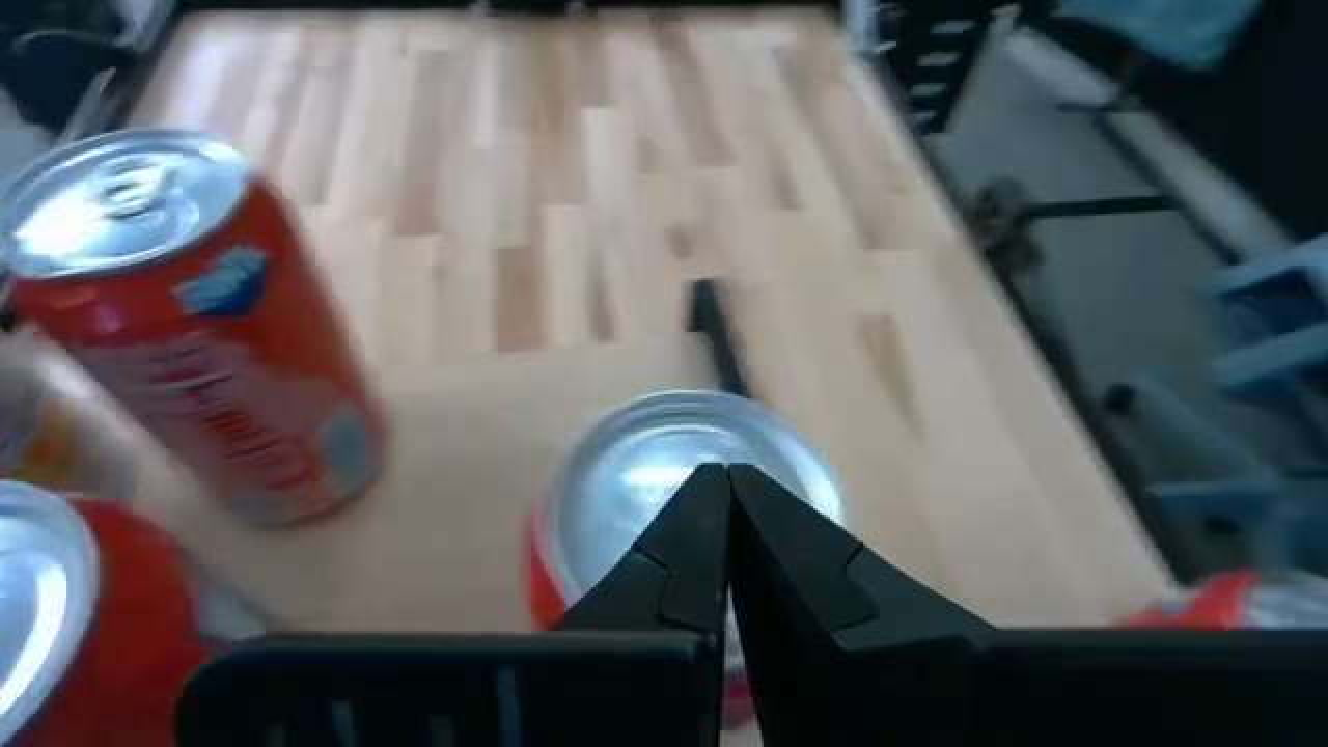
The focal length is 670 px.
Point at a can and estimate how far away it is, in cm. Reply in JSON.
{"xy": [169, 283], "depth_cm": 15.4}
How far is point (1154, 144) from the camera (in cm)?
222.7
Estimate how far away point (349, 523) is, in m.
0.24
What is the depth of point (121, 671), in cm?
10.9
